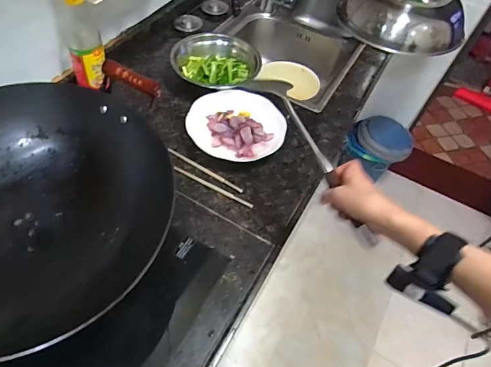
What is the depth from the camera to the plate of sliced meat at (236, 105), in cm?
79.4
